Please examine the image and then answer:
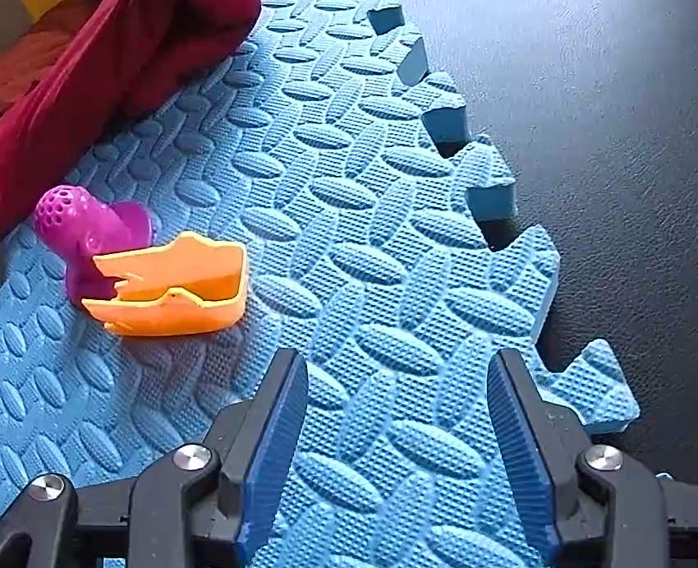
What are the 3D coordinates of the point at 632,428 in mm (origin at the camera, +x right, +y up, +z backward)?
(84, -46, -131)

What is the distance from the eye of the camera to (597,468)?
7.4cm

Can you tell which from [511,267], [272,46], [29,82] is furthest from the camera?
[29,82]

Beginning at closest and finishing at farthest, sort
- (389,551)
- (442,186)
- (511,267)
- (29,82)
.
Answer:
(389,551) < (511,267) < (442,186) < (29,82)

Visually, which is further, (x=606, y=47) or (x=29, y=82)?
(x=29, y=82)

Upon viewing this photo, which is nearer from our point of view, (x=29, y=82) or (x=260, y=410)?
(x=260, y=410)

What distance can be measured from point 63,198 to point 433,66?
0.183m

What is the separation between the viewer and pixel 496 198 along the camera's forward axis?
0.580 feet

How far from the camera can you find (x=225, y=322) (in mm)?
175

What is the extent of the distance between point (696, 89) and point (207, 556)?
0.249 m

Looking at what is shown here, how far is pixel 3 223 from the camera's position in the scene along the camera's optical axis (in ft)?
0.861

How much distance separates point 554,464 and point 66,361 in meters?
0.208

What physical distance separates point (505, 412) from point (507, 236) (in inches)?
3.58

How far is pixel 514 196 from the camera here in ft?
0.581

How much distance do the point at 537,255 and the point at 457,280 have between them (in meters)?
0.028

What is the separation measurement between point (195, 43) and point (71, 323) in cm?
15.5

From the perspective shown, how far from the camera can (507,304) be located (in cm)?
15.4

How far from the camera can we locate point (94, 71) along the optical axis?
0.223 meters

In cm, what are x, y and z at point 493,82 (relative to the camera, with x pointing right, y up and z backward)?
(6.6, 9.2, -21.1)

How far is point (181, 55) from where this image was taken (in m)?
0.239

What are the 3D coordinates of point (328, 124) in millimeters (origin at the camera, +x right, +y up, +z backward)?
(-10, 70, -216)

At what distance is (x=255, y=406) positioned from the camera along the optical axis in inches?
3.71

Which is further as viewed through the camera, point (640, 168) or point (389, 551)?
point (640, 168)
